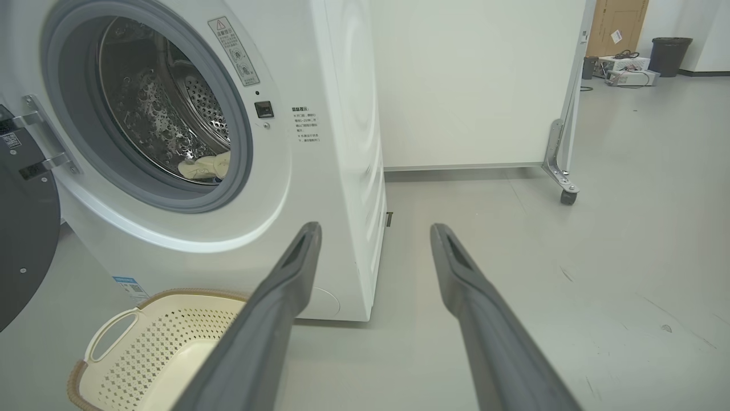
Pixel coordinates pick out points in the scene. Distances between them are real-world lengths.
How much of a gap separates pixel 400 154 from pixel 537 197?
1.528 feet

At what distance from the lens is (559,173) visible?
905 millimetres

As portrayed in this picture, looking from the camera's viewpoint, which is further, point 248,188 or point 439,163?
point 439,163

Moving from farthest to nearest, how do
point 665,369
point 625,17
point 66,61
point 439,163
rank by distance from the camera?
point 625,17
point 439,163
point 665,369
point 66,61

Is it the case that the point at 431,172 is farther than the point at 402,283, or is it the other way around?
the point at 431,172

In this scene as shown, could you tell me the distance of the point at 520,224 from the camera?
2.615 ft

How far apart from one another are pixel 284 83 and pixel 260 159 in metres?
0.121

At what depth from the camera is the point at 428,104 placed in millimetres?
888

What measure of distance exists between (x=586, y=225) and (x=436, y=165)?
1.545 ft

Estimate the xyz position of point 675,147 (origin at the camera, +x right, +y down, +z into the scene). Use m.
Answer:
(1.266, -0.234, 1.080)

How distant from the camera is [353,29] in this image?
1.357 feet

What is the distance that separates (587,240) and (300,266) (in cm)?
86.9

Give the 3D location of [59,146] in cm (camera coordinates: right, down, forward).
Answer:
(-47.5, -9.1, 41.6)

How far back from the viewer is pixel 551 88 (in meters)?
0.831

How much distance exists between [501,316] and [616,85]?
2730mm

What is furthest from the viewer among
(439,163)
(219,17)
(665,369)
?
(439,163)

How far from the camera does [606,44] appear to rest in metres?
2.108

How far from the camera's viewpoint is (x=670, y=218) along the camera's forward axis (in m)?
0.738

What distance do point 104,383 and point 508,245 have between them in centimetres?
86.6

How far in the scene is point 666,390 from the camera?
0.412 metres

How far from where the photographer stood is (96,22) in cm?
33.4

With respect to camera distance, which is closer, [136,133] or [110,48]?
[110,48]

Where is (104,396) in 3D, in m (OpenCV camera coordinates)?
(-0.403, 0.297, 0.413)
